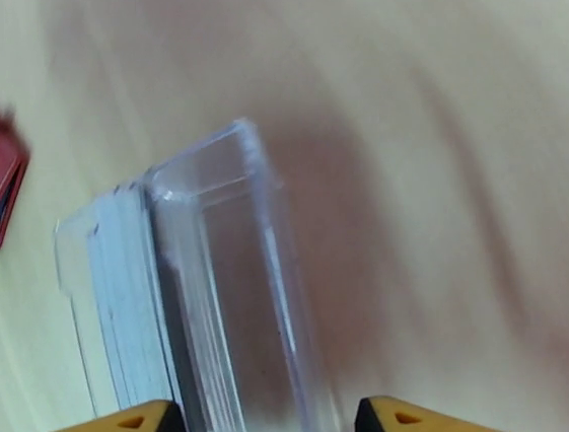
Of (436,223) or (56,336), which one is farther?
(56,336)

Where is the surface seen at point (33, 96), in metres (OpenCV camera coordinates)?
(-0.163, -0.077, 0.236)

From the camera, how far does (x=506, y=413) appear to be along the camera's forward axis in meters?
0.12

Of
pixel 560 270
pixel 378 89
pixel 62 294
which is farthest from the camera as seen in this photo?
pixel 62 294

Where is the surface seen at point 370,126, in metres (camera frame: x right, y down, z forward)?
(0.030, -0.031, 0.146)

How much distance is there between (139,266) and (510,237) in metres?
0.12

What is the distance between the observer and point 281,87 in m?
0.16

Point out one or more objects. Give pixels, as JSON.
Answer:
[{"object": "clear box", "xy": [219, 295]}]

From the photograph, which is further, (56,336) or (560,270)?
(56,336)

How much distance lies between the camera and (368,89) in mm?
146

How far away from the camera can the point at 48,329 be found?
0.701 ft

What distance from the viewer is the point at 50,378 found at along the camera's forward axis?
8.38 inches

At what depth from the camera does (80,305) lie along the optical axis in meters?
0.20

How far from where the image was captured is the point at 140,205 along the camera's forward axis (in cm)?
12.3

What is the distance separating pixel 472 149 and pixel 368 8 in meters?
0.07

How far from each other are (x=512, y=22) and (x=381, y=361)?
129mm

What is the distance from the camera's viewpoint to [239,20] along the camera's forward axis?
0.17m

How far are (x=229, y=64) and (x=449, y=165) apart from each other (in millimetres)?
98
